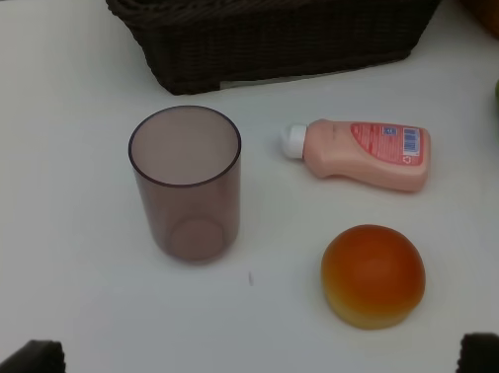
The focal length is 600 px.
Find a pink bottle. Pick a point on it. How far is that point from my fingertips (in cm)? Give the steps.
Where the fingertips would meet: pixel (259, 357), depth ≈ 12.4 cm
Pink bottle: pixel (386, 155), depth ≈ 44.7 cm
Forward = object depth − fingertip depth = 44.7 − 12.4 = 32.3 cm
Right of the fingertips ≈ 10.3 cm
Down from the fingertips ≈ -7.2 cm
Distance = √(forward² + right² + down²) = √(32.3² + 10.3² + (-7.2)²) = 34.7 cm
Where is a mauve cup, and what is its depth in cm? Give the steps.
Pixel: (184, 150)
Edge pixels: (184, 106), (184, 260)
Size in pixels = 260 − 106 = 154 px
Physical size ≈ 10.6 cm
Depth = focal length × physical size / size in pixels = 600 × 10.6 / 154 = 41.3 cm
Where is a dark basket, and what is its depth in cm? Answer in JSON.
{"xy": [208, 29], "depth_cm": 46.4}
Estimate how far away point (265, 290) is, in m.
0.417
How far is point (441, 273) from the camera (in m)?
0.425
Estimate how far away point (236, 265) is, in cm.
42.8
